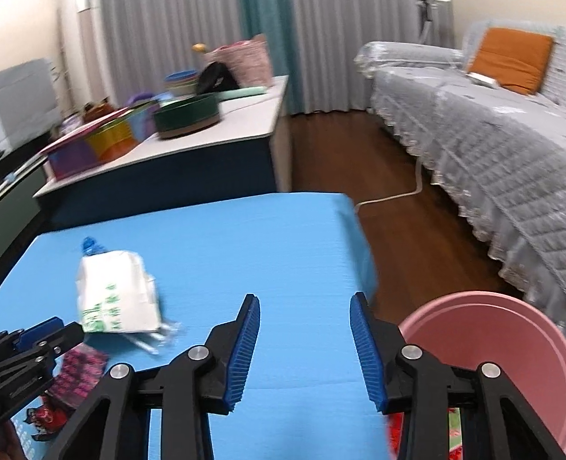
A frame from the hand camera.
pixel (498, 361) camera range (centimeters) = 25.5
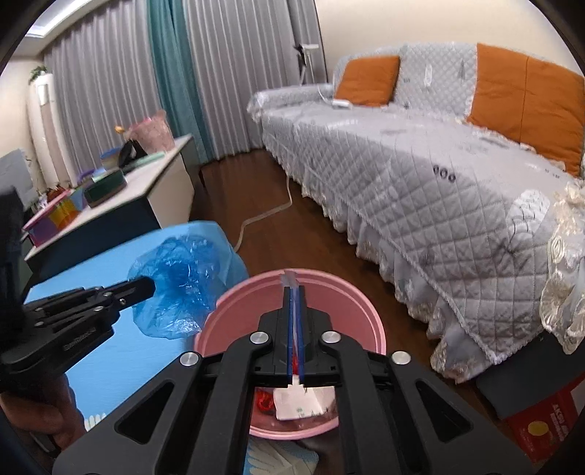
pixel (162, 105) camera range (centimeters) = 160.5
